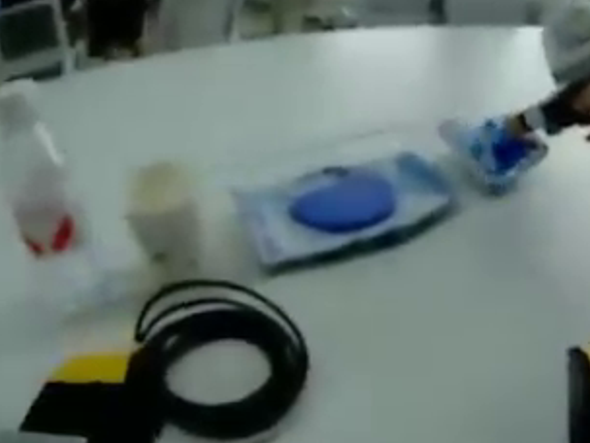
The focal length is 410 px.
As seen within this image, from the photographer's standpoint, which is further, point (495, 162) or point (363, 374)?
point (495, 162)

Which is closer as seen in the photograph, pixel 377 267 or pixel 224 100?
pixel 377 267

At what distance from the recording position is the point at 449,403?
226mm

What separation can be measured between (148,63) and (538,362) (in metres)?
0.937

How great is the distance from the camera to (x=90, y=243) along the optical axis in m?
0.272

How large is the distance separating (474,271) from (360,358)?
0.130 meters

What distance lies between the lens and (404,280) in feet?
1.032

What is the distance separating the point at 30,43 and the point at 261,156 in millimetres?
2012

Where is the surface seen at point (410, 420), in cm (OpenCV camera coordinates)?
(6.5, 12.2, 22.1)

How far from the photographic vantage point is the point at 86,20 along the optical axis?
206.5 cm

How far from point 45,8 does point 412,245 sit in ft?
7.103

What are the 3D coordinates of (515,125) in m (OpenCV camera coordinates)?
(0.244, -0.105, 0.403)

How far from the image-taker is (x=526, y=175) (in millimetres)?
433

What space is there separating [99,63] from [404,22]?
1876mm

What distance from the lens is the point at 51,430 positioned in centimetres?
7.7

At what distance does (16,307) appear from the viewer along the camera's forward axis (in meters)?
0.292

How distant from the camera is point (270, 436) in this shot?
0.219m

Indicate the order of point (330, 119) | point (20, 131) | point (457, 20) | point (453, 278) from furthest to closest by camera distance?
point (457, 20)
point (330, 119)
point (453, 278)
point (20, 131)

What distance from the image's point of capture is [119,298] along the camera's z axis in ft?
1.009

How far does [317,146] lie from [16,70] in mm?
2114

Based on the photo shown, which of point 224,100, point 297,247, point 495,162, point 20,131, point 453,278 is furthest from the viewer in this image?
point 224,100

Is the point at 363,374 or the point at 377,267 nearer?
the point at 363,374

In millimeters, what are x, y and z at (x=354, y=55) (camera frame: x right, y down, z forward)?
(125, -366, 851)
